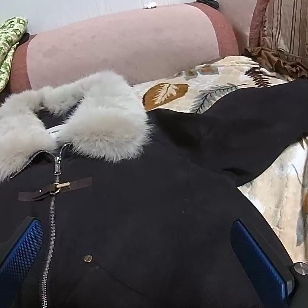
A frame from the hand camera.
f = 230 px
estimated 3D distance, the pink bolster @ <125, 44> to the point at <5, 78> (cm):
39
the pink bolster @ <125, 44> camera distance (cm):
63
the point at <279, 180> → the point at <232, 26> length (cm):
70
